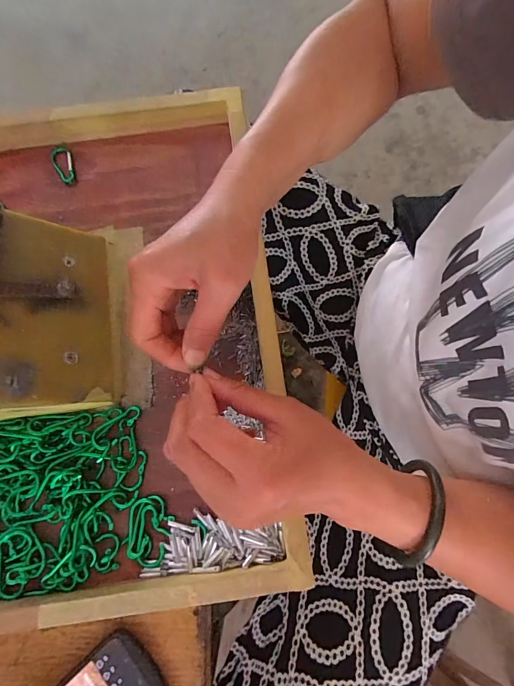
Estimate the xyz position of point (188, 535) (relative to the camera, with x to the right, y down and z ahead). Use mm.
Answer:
(-55, 155, 291)

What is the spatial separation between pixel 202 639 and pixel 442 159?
3.803ft

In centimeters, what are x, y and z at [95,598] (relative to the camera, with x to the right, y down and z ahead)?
(-11.7, 18.4, 26.3)

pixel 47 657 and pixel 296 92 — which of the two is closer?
pixel 296 92

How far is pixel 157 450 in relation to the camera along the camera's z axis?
31.3 cm

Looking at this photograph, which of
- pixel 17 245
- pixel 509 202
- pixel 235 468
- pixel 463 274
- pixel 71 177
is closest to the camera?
pixel 235 468

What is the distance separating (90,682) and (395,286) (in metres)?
0.43

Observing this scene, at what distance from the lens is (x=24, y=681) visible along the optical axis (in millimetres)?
286

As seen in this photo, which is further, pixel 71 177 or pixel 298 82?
pixel 71 177

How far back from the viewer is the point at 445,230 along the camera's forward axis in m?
0.31

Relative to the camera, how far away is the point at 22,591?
0.935 ft

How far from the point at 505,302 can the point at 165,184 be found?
12.89 inches

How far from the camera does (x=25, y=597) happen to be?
0.920 ft

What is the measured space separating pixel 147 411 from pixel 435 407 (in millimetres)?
250

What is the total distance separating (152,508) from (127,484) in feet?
0.10

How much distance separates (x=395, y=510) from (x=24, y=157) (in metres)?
0.49

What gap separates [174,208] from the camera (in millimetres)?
377

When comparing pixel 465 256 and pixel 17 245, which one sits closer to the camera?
pixel 465 256

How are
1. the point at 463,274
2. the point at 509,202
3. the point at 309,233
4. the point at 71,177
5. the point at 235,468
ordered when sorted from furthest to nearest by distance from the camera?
1. the point at 309,233
2. the point at 71,177
3. the point at 463,274
4. the point at 509,202
5. the point at 235,468

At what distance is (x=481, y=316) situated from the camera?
24.7 centimetres

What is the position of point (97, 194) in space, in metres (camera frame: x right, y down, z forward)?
(-0.167, -0.155, 0.380)

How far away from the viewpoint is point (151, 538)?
0.964 ft

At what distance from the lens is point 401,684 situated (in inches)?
12.64
